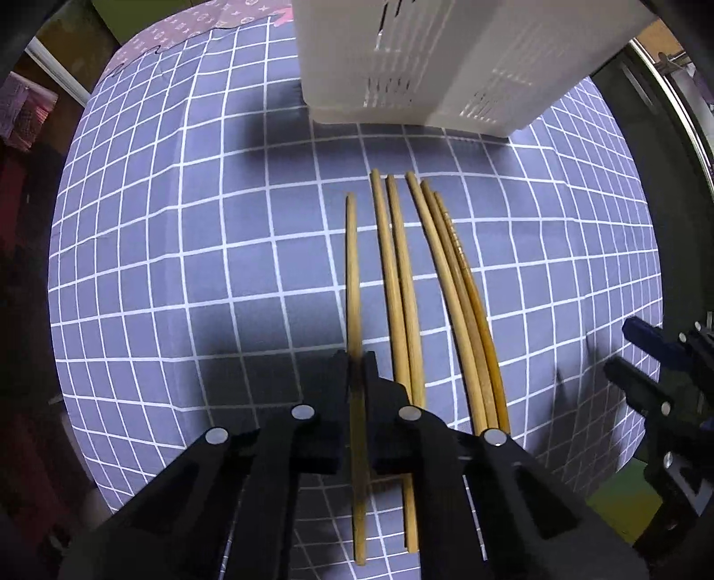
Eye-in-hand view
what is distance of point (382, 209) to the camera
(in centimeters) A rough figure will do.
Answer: 13 cm
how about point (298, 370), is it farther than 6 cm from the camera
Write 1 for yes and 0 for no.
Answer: 1
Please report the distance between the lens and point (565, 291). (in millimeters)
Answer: 143 mm
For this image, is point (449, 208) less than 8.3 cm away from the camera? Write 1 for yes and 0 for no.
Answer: 0
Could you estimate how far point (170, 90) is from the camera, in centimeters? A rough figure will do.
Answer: 13 cm
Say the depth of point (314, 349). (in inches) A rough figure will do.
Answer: 5 in
